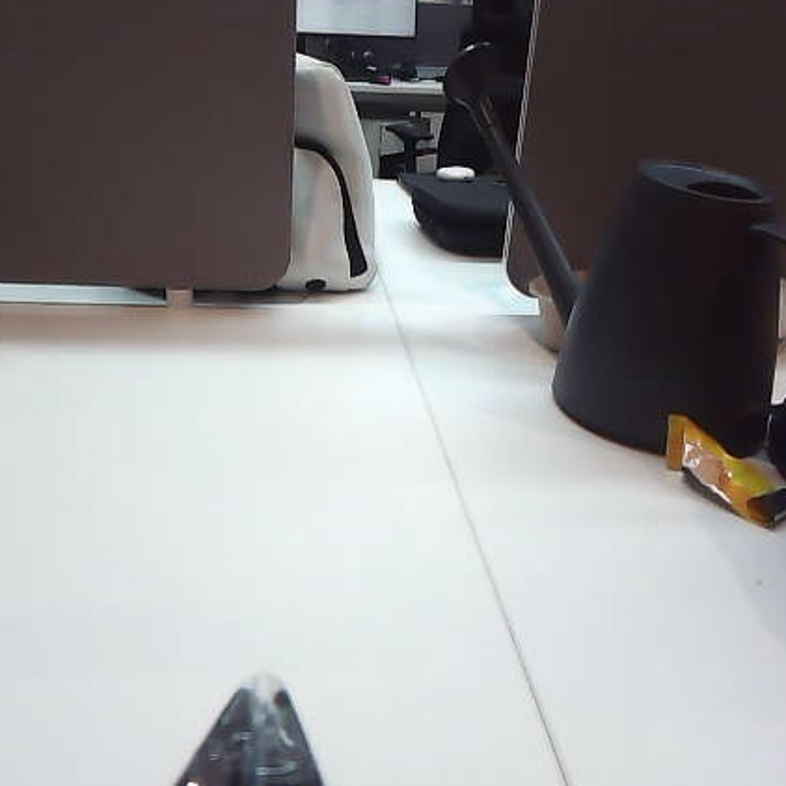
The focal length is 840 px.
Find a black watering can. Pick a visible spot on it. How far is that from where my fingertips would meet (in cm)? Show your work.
Where the fingertips would meet: at (261, 692), depth ≈ 9.6 cm
Black watering can: at (671, 319), depth ≈ 52.6 cm
Forward = object depth - fingertip depth = 52.6 - 9.6 = 43.0 cm
Right of the fingertips ≈ 21.4 cm
Down from the fingertips ≈ -6.4 cm
Straight-line distance = √(forward² + right² + down²) = √(43.0² + 21.4² + (-6.4)²) = 48.5 cm
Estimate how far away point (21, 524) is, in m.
0.442
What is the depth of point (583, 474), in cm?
51.8
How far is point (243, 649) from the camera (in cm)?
36.1
